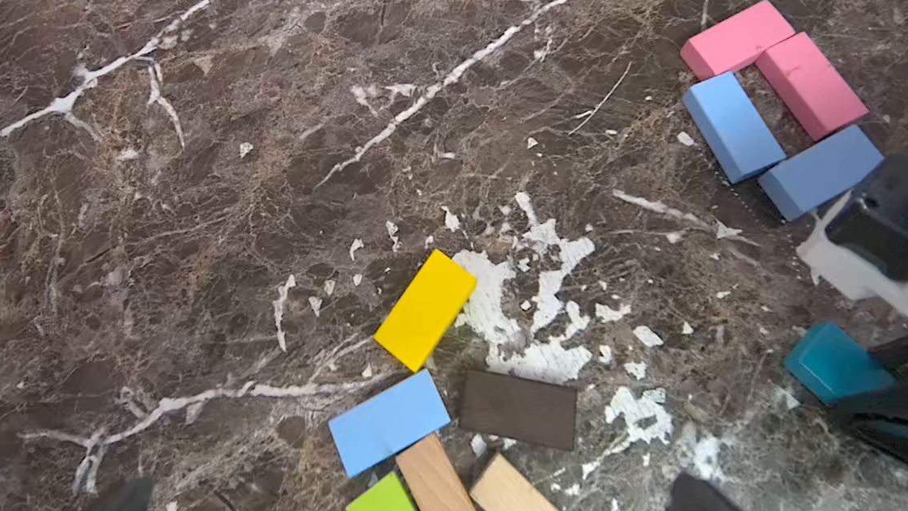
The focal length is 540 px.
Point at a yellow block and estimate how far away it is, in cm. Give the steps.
Pixel: (442, 287)
Edge pixels: (395, 355), (457, 265)
Size in pixels = √((457 - 395)² + (355 - 265)²) = 109 px
Actual size ≈ 5.8 cm
Distance = focal length × actual size / size in pixels = 540 × 5.8 / 109 = 28.7 cm
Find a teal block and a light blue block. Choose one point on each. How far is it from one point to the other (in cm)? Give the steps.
Teal block: pixel (830, 360), depth ≈ 28.1 cm
Light blue block: pixel (739, 138), depth ≈ 32.6 cm
Difference across the image ≈ 11.4 cm
Depth difference = 32.6 - 28.1 = 4.5 cm
Distance = √(difference across the image² + depth difference²) = √(11.4² + 4.5²) = 12.3 cm
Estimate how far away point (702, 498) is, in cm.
9.0
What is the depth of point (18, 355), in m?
0.33
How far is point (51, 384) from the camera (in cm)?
32.7
